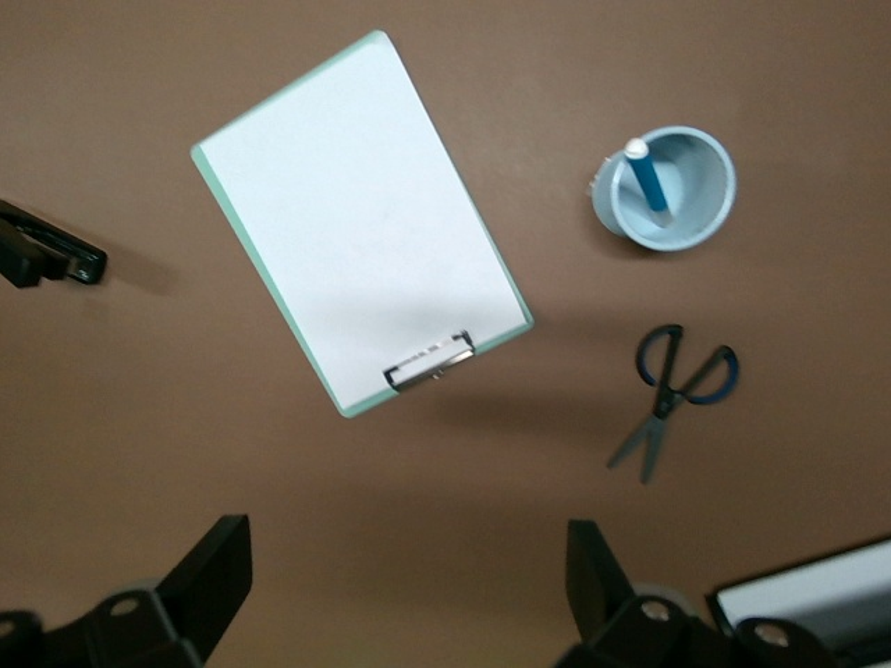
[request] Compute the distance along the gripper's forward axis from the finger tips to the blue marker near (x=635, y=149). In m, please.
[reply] 0.231 m ahead.
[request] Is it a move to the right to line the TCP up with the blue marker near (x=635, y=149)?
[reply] Yes.
